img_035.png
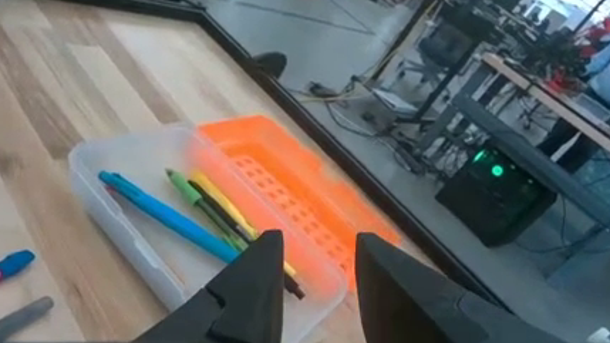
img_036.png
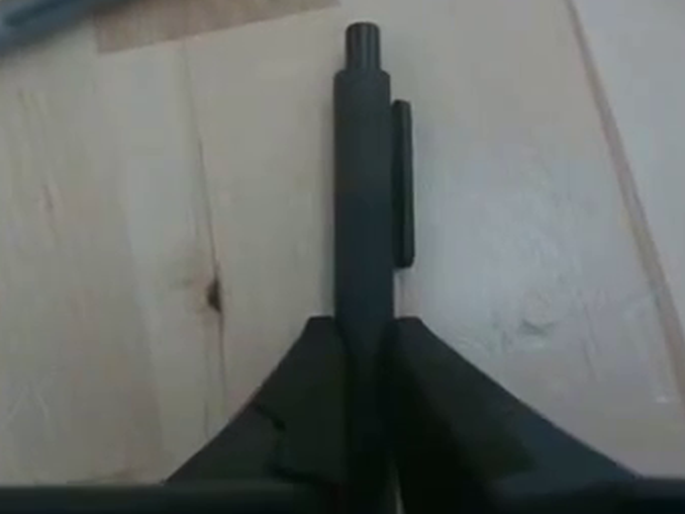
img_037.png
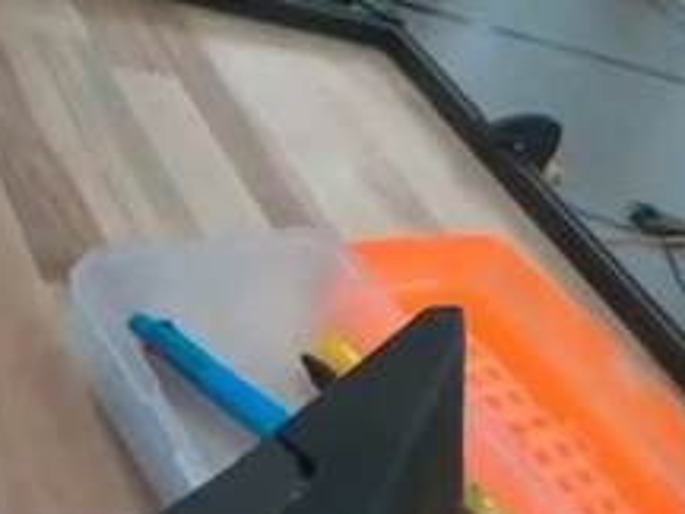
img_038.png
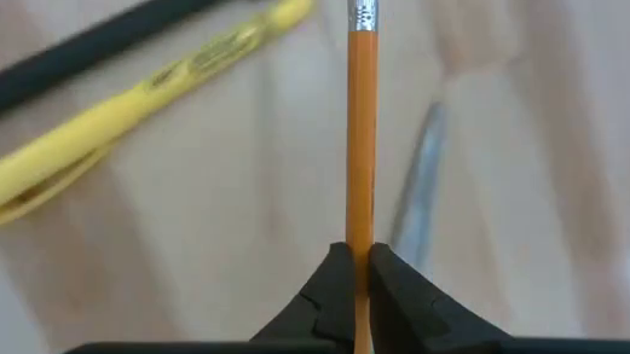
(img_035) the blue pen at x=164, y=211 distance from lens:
36 cm
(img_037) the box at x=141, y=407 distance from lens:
36 cm
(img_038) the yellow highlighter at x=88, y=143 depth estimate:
12 cm
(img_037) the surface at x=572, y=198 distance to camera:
317 cm
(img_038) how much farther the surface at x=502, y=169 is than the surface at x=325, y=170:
3 cm
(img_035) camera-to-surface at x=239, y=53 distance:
72 cm
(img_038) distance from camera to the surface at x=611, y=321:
21 cm
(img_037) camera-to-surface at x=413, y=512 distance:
8 cm
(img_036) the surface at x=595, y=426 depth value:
9 cm
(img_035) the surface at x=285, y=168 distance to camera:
53 cm
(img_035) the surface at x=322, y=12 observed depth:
504 cm
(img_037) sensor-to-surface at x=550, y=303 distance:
56 cm
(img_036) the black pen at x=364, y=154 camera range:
8 cm
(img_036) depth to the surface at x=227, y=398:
8 cm
